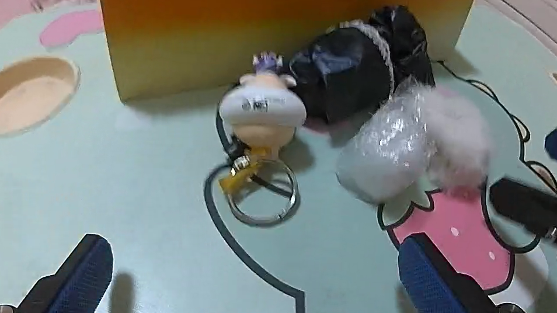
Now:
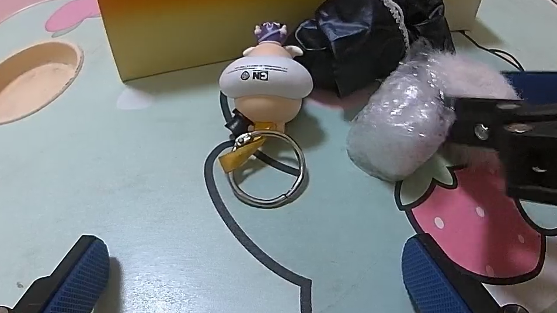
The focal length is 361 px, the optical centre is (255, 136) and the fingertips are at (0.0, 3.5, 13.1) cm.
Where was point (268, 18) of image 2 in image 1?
[264, 47]
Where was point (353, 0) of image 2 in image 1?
[345, 37]
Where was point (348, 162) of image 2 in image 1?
[336, 185]
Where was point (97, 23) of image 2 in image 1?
[95, 42]
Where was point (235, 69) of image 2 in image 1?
[236, 98]
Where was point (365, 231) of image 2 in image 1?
[352, 249]
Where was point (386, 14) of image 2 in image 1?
[374, 51]
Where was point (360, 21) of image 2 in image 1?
[350, 56]
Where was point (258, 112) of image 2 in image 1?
[256, 139]
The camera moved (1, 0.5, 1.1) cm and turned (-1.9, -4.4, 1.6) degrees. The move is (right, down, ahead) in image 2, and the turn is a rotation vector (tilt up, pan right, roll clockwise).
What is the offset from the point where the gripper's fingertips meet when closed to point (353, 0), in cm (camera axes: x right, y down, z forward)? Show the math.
Match in image 1: (345, 37)
Lens distortion: too large to triangulate
Depth by eye ≈ 13.8 cm
Right of the camera ≈ 4.0 cm
Down from the camera ≈ -5.6 cm
Offset = (right, down, depth) - fingertips = (4.0, -5.6, 13.8) - (0.0, 3.5, 13.1) = (4.0, -9.1, 0.7) cm
Between the fingers? no
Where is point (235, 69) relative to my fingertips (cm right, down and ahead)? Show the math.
Match in image 1: (236, 98)
Lens distortion: small
Corrected for the turn = (236, 98) rotated by (1.9, 4.4, -1.6) degrees = (262, 86)
Disparity in x = 262 - 235 = 27 px
Pixels from centre = 262 - 255 = 7 px
Depth = (focal length · move right - pixels from centre · move ahead) / disparity = (361 · 1 - 7 · 1.1) / 27 = (361 - 7.7) / 27 = 353.3 / 27 = 13.1 cm
Right of the camera = (x - centre x) · depth / focal length = (235 - 255) · 13.1 / 361 = -0.7 cm
Down from the camera = (y - centre y) · depth / focal length = (69 - 136) · 13.1 / 361 = -2.4 cm
Offset = (right, down, depth) - fingertips = (-0.7, -2.4, 13.1) - (0.0, 3.5, 13.1) = (-0.7, -5.9, 0.0) cm
Between the fingers? no
